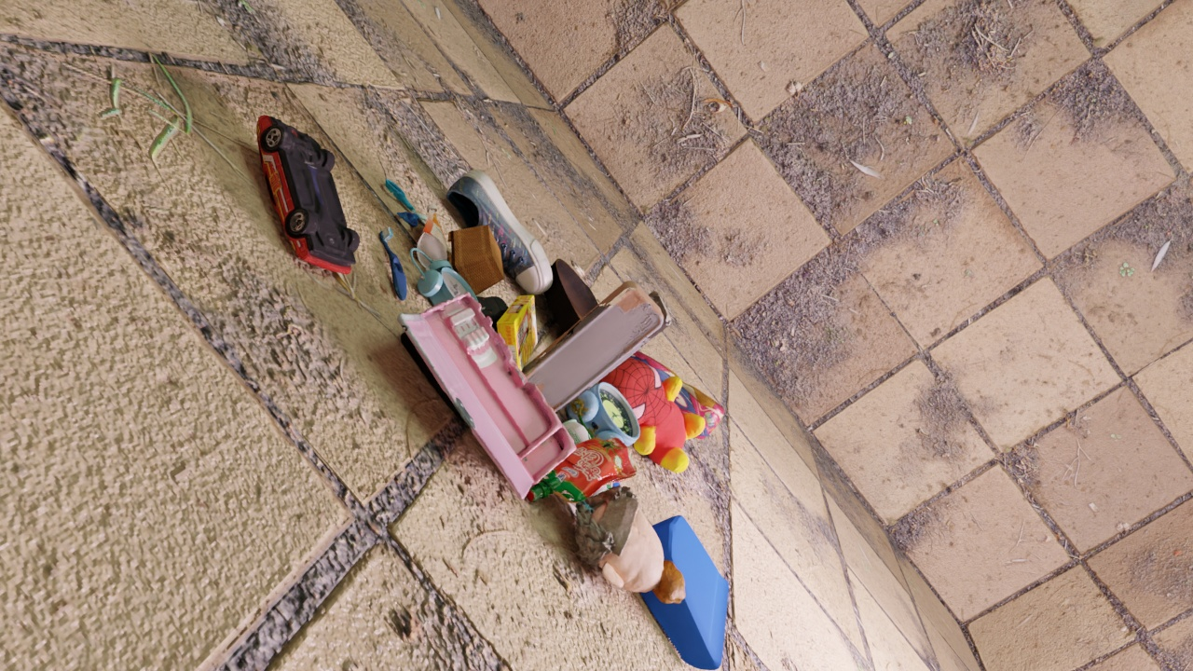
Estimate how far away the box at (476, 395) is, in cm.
95.3
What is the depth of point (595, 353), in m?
1.126
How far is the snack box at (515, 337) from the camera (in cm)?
119.9
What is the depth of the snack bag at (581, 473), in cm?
102.5
